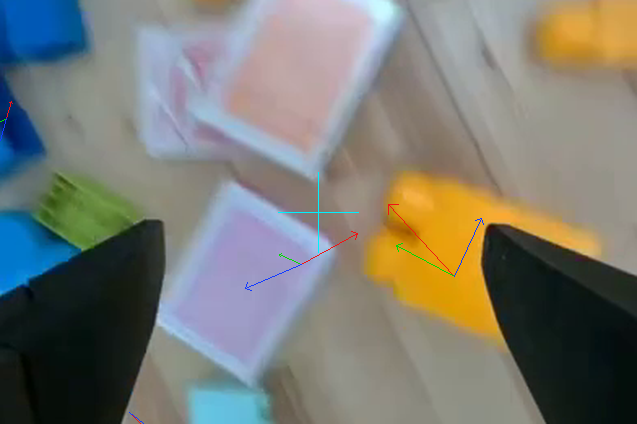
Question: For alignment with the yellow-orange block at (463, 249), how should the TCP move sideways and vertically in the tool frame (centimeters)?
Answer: 7.7 cm to the right, then 7.3 cm down

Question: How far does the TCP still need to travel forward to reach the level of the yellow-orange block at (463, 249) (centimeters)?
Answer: 11.9 cm

